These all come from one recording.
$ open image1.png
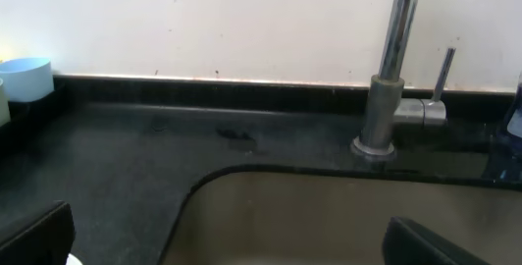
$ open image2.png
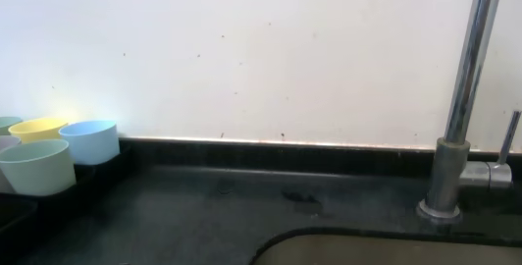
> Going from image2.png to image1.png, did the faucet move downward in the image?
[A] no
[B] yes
A
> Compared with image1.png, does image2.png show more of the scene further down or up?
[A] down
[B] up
B
